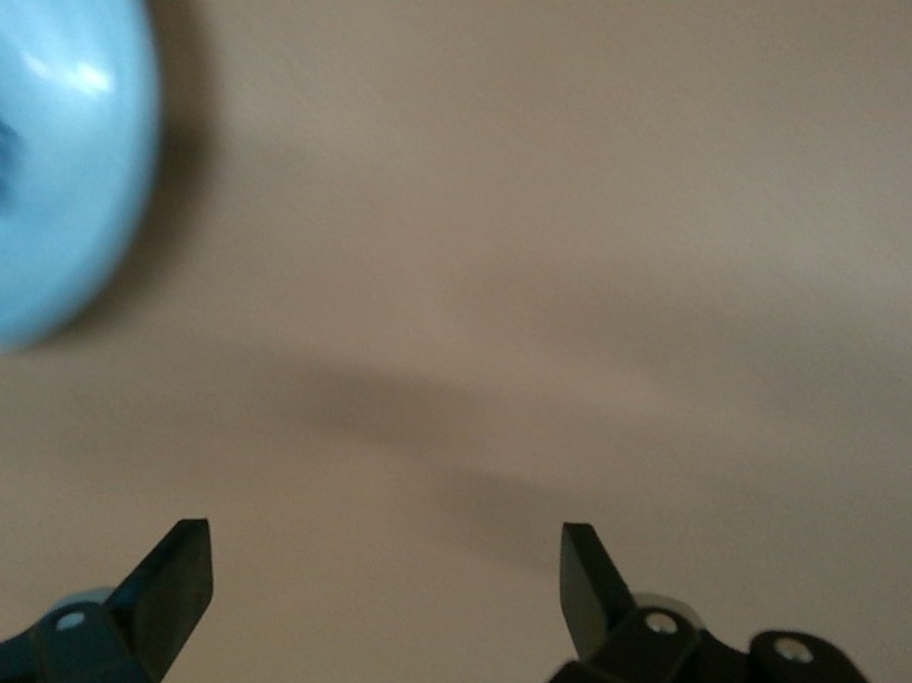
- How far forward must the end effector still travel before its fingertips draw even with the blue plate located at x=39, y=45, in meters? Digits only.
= 0.064
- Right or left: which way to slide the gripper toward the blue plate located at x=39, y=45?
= left
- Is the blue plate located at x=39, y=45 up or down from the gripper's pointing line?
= up
